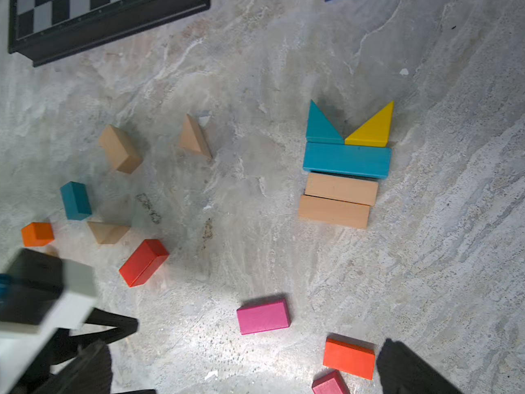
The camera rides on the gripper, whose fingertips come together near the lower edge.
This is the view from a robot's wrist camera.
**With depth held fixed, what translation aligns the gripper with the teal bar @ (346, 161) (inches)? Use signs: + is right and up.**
[4.5, 0.2]

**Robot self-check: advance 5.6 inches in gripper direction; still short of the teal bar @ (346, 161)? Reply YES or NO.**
YES.

